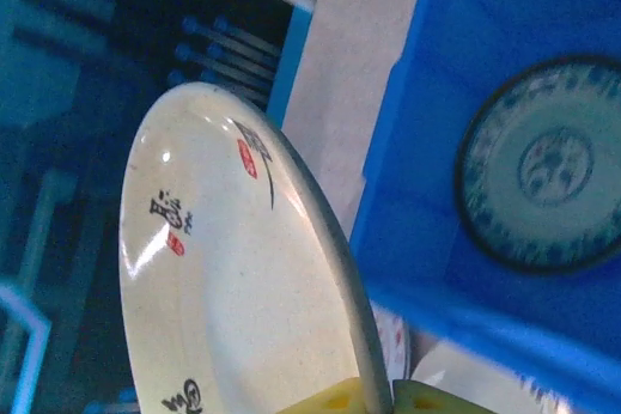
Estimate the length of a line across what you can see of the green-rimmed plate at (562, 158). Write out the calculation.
True size ≈ 14.4 cm
Edges: (539, 272), (585, 57)
Apparent size = √((585 - 539)² + (272 - 57)²) = 220 px
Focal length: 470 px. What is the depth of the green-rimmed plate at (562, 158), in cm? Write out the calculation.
Distance = focal length · true size / apparent size = 470 · 14.4 / 220 = 30.8 cm
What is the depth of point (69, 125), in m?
0.55
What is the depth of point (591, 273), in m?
0.29
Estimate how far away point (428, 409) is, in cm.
7.7
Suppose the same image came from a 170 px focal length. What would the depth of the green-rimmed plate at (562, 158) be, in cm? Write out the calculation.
Distance = focal length · true size / apparent size = 170 · 14.4 / 220 = 11.1 cm
